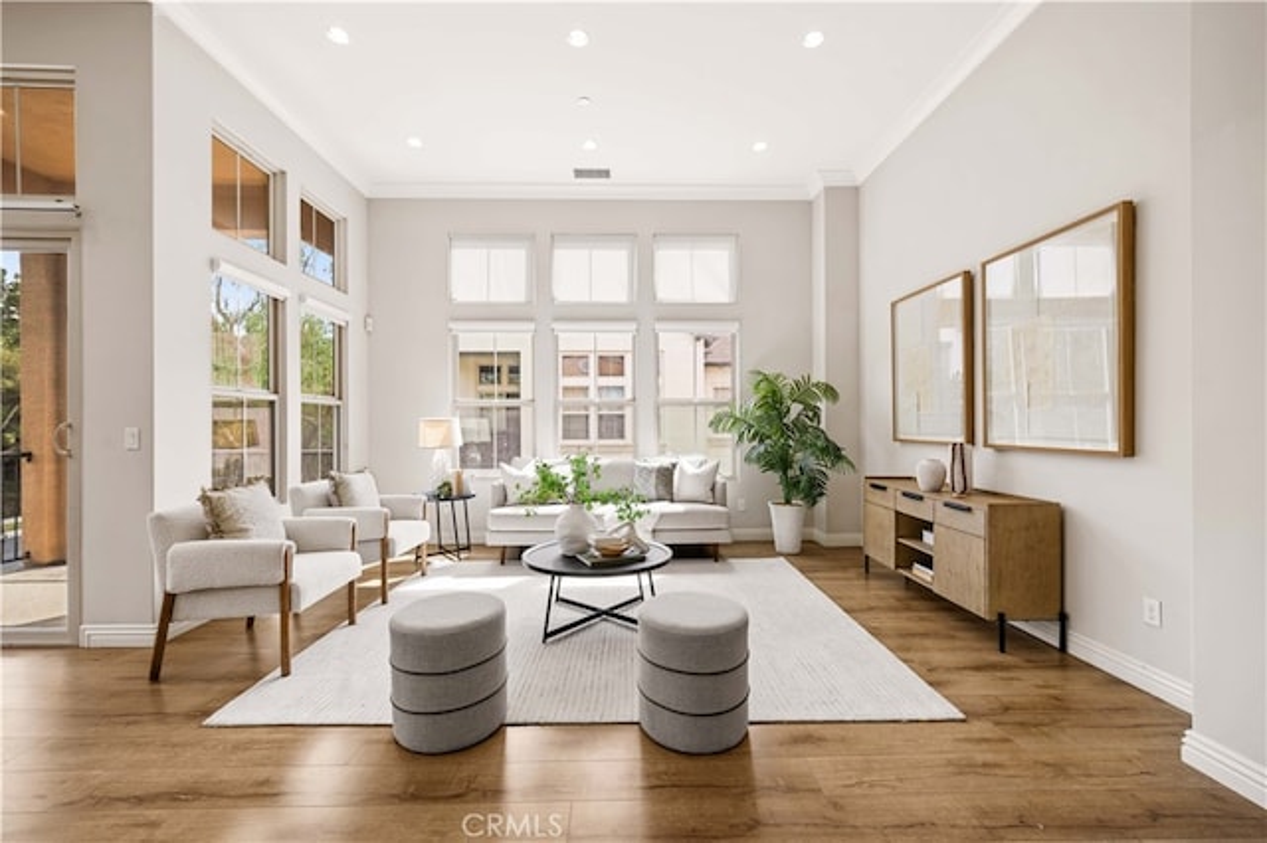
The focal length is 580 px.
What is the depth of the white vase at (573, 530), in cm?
338.7
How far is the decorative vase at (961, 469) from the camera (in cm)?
360.9
